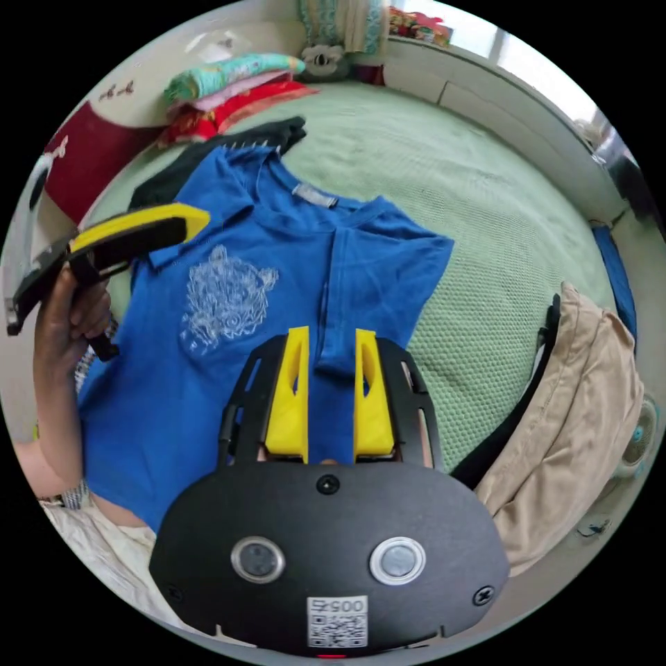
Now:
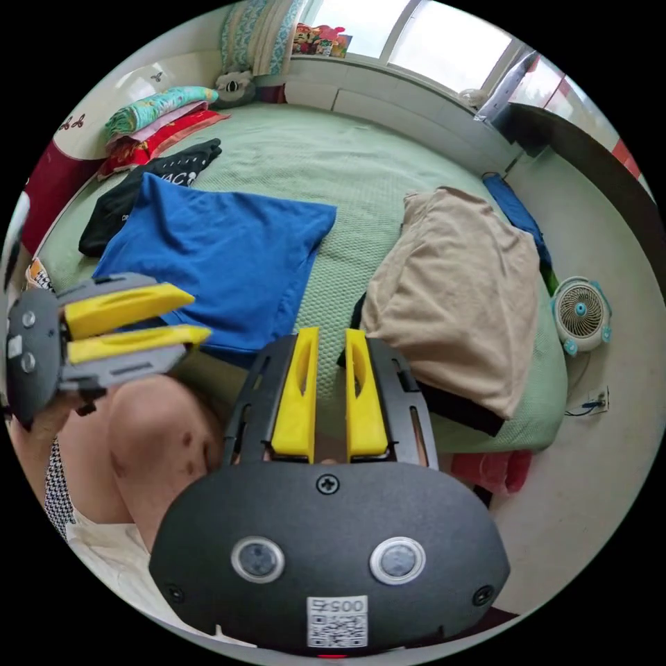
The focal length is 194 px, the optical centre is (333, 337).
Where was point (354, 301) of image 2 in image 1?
[454, 458]
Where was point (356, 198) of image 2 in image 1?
[494, 263]
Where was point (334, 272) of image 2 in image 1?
[447, 409]
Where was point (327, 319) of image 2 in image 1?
hidden
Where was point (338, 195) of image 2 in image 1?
[473, 251]
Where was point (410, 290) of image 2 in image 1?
[517, 517]
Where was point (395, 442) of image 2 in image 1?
on the gripper
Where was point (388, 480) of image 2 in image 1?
on the gripper
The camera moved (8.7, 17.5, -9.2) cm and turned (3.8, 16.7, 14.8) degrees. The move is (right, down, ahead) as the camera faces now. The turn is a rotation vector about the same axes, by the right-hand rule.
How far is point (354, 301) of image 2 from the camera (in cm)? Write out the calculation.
Match in image 1: (454, 458)
Lens distortion: too large to triangulate
Estimated depth ≈ 29.5 cm
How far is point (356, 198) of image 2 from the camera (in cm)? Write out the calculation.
Match in image 1: (494, 263)
Lens distortion: too large to triangulate
Estimated depth ≈ 38.7 cm
